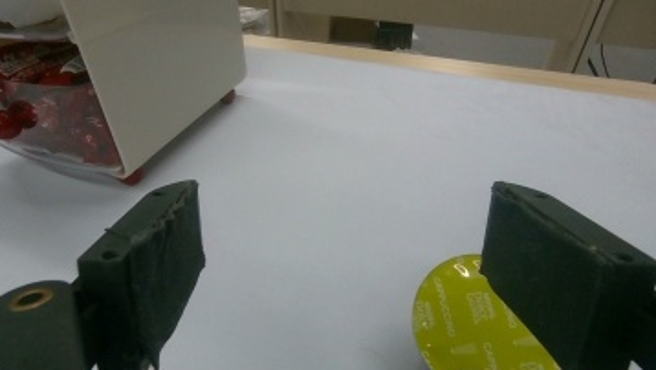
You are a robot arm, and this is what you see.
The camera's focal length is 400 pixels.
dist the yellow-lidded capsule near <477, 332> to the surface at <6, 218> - 0.272 m
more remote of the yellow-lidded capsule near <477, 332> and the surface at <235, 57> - the surface at <235, 57>
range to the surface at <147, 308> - 0.068 m
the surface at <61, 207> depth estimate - 0.245 m
